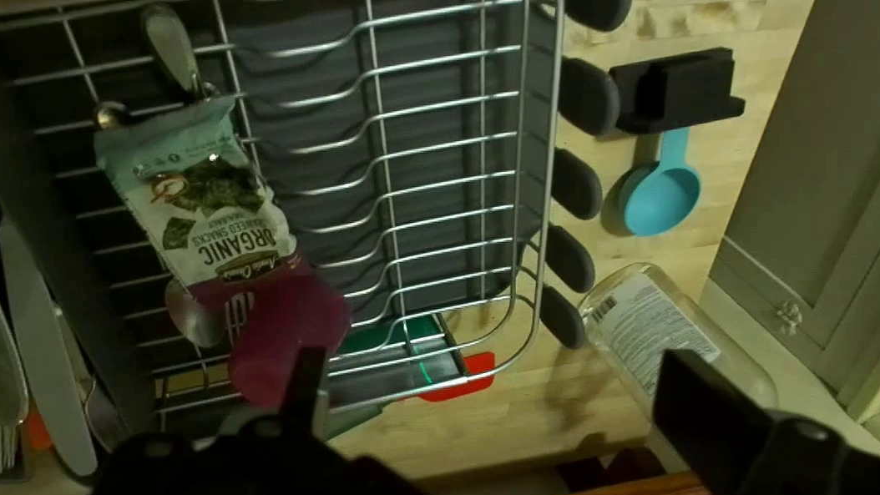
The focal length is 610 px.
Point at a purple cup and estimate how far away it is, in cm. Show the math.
Location: (300, 311)
Endpoints: (231, 382), (331, 288)
Apparent span = √((331 − 231)² + (382 − 288)²) = 137 px
Actual span ≈ 9.8 cm
Depth = focal length × actual span ÷ apparent span = 610 × 9.8 ÷ 137 = 43.6 cm
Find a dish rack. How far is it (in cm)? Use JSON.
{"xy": [397, 90], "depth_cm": 43.3}
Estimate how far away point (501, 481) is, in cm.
80.1
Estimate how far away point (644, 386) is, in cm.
53.7
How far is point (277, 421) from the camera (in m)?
0.116
